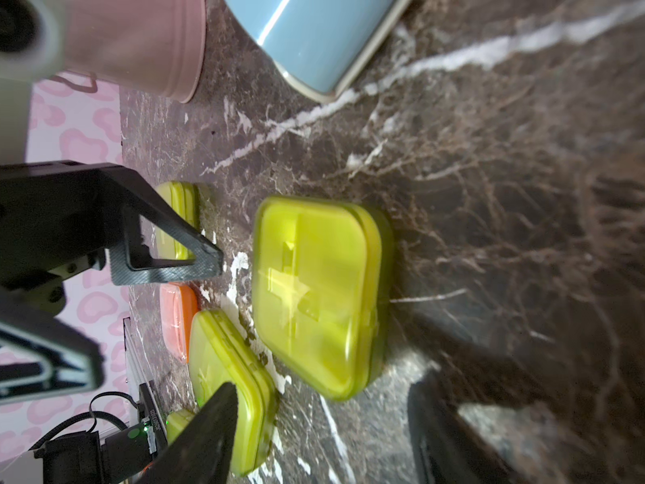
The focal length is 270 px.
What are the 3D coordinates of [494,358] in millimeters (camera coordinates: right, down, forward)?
(50, 31, 79)

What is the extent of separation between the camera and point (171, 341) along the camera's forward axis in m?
0.269

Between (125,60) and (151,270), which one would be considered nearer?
(151,270)

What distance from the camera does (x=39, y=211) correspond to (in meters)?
0.124

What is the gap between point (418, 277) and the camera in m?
0.094

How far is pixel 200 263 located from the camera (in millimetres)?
153

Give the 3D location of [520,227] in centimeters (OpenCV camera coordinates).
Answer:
(5.3, -0.4, 7.2)

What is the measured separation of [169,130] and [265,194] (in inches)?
7.94

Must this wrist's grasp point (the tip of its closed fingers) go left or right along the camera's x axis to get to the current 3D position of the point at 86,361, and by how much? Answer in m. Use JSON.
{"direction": "left", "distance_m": 0.071}

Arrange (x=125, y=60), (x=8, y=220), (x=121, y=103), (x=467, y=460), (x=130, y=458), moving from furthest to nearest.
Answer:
(x=121, y=103) → (x=130, y=458) → (x=125, y=60) → (x=8, y=220) → (x=467, y=460)

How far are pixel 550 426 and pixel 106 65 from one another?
0.960 ft

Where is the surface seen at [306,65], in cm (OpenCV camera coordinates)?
(-0.5, -5.0, 8.2)

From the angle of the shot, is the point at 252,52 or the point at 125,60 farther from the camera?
the point at 125,60

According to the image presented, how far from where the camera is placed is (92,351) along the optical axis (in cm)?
8.2

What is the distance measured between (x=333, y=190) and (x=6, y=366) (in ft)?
0.413

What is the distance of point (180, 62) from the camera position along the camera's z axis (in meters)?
0.207

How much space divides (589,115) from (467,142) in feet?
0.084

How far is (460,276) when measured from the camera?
8.4cm

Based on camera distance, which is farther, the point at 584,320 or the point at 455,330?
the point at 455,330

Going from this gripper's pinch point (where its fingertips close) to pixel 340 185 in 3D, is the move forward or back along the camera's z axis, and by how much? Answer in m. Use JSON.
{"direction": "forward", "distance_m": 0.023}

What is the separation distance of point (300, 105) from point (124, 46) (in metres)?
0.151

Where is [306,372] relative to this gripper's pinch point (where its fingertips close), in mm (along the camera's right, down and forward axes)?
(-6, 0, 17)

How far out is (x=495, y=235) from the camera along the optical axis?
77mm

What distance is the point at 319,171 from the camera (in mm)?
126

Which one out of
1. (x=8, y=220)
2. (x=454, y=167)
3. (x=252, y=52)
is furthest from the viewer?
(x=252, y=52)

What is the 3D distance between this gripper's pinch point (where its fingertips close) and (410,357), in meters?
0.035

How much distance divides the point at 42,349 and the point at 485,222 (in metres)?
0.134
